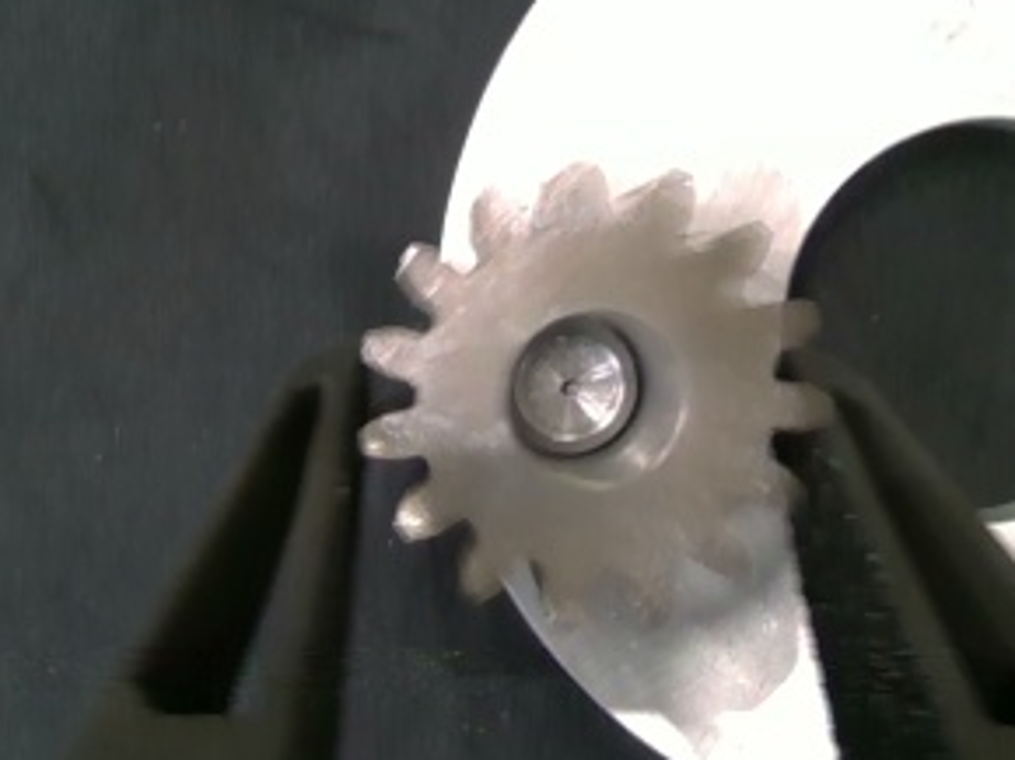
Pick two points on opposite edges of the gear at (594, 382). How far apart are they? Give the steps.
True size ≈ 4.1 cm
Endpoints: (586, 601), (602, 181)
Apparent size = √((602 - 586)² + (601 - 181)²) = 420 px
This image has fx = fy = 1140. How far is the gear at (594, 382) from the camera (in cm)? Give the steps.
Depth = focal length × true size / apparent size = 1140 × 4.1 / 420 = 11.1 cm
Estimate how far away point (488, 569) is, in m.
0.11
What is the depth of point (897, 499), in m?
0.10
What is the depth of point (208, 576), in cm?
8.9
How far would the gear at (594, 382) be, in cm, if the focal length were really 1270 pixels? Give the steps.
Depth = focal length × true size / apparent size = 1270 × 4.1 / 420 = 12.4 cm
